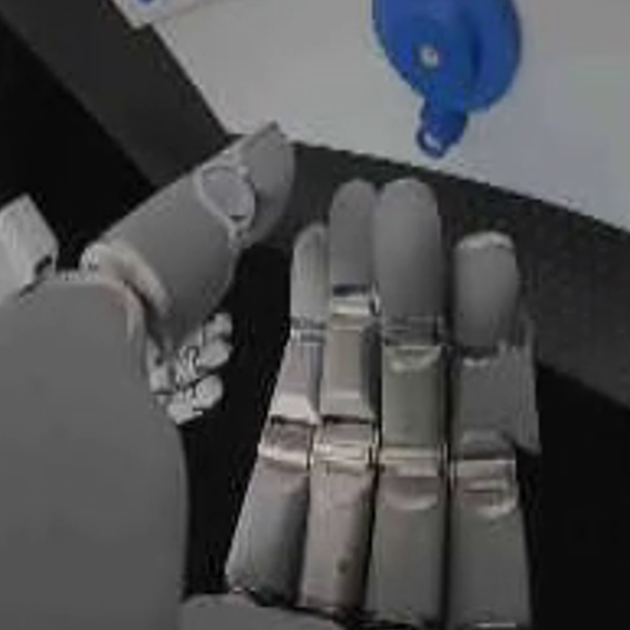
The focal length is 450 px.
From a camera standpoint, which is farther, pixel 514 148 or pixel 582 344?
pixel 582 344

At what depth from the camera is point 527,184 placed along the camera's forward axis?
20.3 cm

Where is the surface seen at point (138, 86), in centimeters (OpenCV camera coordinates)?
(-17.7, -19.7, 41.8)

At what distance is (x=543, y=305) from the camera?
0.27 meters

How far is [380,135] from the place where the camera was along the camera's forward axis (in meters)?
0.26

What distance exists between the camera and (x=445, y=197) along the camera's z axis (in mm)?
260

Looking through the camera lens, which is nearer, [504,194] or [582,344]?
[504,194]

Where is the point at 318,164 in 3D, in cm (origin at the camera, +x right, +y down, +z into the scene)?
(0.4, -9.0, 32.9)

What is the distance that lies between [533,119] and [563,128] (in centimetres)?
1.3

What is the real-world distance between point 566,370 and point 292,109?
241 mm

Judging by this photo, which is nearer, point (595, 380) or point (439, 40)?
point (439, 40)

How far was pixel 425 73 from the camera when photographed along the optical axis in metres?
0.17

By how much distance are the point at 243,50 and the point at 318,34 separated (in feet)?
0.23

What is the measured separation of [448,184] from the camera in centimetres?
24.9

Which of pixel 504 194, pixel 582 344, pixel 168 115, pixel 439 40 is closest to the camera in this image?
pixel 439 40

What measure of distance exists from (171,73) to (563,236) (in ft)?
1.05

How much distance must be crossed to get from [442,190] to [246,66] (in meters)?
0.14

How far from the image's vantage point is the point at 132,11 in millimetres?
270

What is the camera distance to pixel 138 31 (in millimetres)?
323

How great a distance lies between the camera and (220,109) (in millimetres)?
353

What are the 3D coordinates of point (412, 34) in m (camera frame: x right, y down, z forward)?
(0.041, -0.086, 0.161)

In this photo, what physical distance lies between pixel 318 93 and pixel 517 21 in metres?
0.14

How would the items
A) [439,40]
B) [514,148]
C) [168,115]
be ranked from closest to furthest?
[439,40], [514,148], [168,115]
